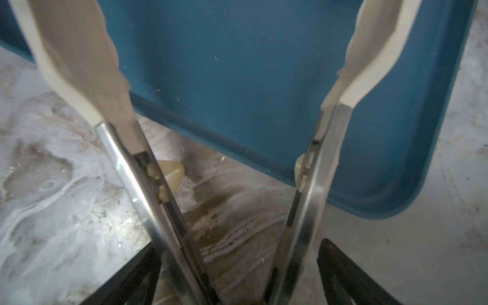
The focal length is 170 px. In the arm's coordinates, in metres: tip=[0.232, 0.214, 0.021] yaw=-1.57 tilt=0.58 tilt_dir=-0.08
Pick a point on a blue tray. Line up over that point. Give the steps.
Blue tray: at (229, 68)
Going straight down, the gripper lands at: (237, 242)
Gap right in the picture: about -0.005 m
Gap up in the picture: about 0.099 m
Picture right, in the arm's axes = (cos(yaw), sin(yaw)) = (cos(-1.57), sin(-1.57)) = (0.001, -1.000)
Picture up, in the arm's axes = (-sin(yaw), cos(yaw)) = (1.000, 0.001)
Move = gap right * picture right + gap up * picture up = -0.005 * (0.001, -1.000) + 0.099 * (1.000, 0.001) = (0.099, 0.005) m
Target = tip + move = (0.232, 0.214) + (0.099, 0.005) = (0.331, 0.219) m
Distance to move = sqrt(0.099^2 + 0.005^2) = 0.099 m
Already lined up (within 0.02 m)? 0.099 >= 0.02, so no
